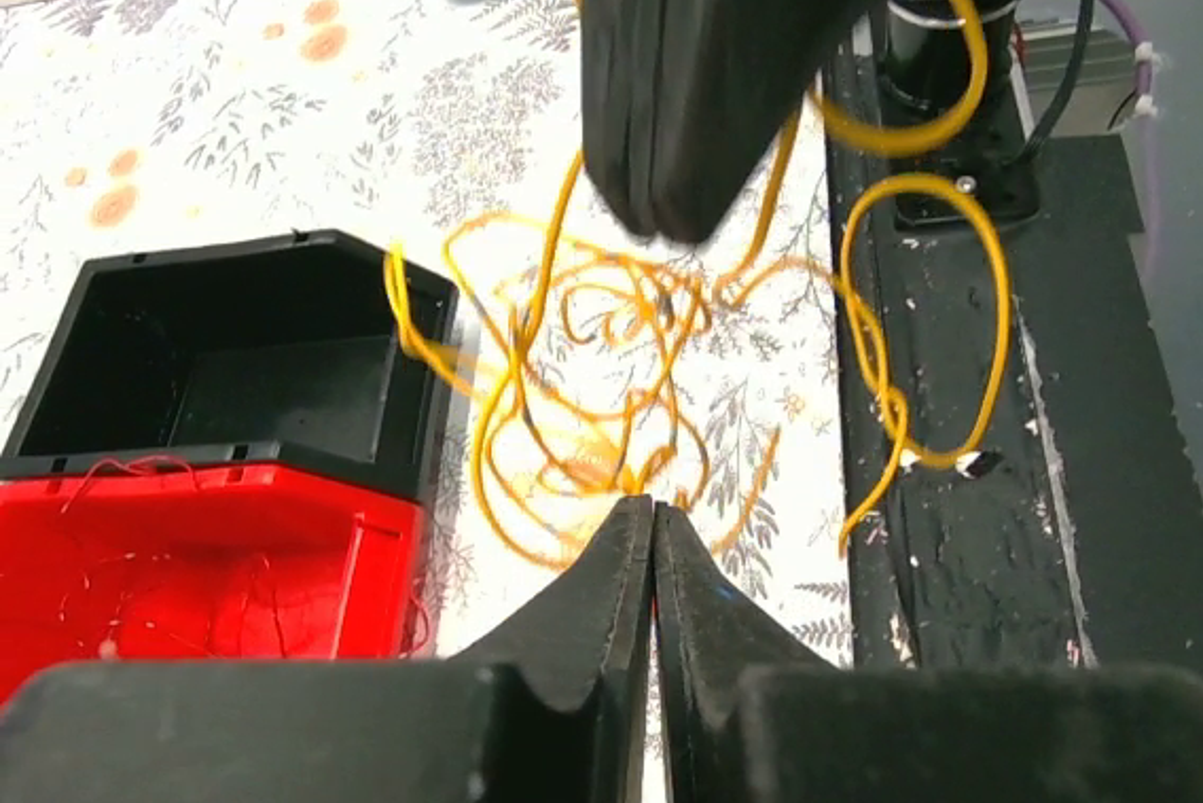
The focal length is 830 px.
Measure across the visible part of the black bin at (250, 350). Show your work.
Physical size ≈ 17.8 cm
Opposite edges: (49, 348), (425, 368)
Size in pixels = √((425 - 49)² + (368 - 348)²) = 377 px
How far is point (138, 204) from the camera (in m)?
0.549
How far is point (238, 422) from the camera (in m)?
0.444
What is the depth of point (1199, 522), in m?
0.330
